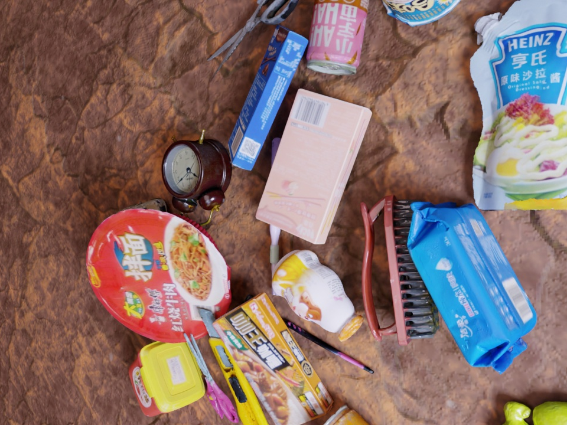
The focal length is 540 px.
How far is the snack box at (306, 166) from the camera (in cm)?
60.6
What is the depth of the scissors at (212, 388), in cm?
68.2
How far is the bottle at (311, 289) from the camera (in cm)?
59.5
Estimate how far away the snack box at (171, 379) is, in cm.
73.5
